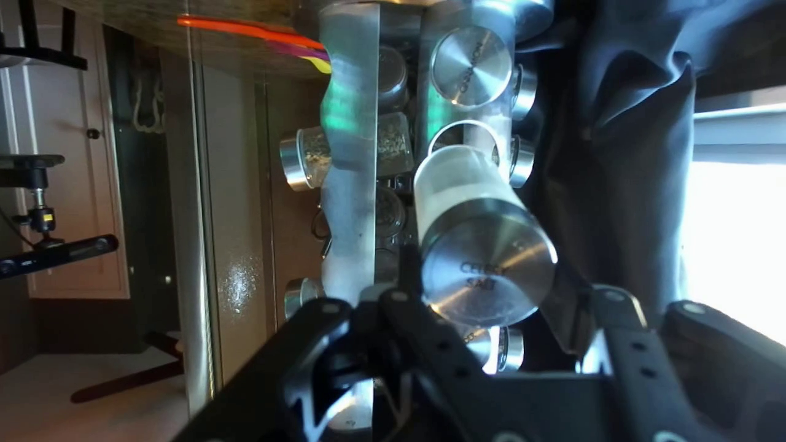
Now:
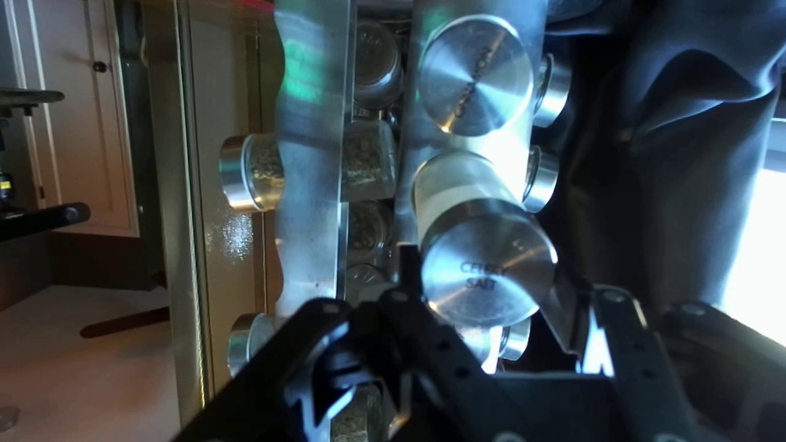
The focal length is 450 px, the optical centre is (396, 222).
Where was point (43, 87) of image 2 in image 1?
[36, 153]
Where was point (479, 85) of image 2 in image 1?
[475, 69]
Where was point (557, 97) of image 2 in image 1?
[527, 95]
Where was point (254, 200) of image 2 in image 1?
[307, 178]
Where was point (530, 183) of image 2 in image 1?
[514, 163]
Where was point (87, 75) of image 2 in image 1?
[80, 142]
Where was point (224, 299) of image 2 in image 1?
[235, 329]
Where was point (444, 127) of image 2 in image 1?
[453, 101]
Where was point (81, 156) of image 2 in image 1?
[72, 220]
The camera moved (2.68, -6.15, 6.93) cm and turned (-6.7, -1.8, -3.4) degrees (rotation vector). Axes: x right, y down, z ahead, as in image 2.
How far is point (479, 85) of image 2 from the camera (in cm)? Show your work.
Match in image 1: (475, 69)
Lens distortion: small
Corrected for the turn = (475, 69) rotated by (6.7, 1.8, 3.4) degrees = (505, 12)
Shift in y = 12 - 85 = -73 px
Pixels from centre = 12 - 222 = -210 px
Depth = (focal length * move down - pixels from centre * move ahead) / shift = (450 * (-6.15) - (-210) * 6.93) / (-73) = (-2767.5 - (-1455.3)) / (-73) = -1312.2 / (-73) = 18.0 cm
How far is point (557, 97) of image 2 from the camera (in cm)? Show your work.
Match in image 1: (527, 95)
Lens distortion: small
Corrected for the turn = (527, 95) rotated by (6.7, 1.8, 3.4) degrees = (557, 43)
Shift in y = 43 - 97 = -54 px
Pixels from centre = 43 - 222 = -179 px
Depth = (focal length * move down - pixels from centre * move ahead) / shift = (450 * (-6.15) - (-179) * 6.93) / (-54) = (-2767.5 - (-1240.47)) / (-54) = -1527.03 / (-54) = 28.3 cm
